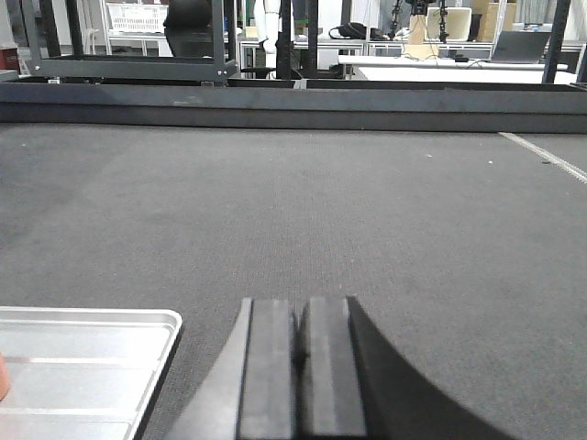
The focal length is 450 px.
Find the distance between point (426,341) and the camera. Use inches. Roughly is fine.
approximately 13 inches
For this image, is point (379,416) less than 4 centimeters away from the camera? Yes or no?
no
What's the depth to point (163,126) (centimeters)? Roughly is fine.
approximately 92 centimeters
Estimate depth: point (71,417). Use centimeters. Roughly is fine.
approximately 26 centimeters
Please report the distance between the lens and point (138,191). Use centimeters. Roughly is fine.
approximately 61 centimeters
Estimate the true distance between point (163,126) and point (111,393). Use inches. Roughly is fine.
approximately 28 inches
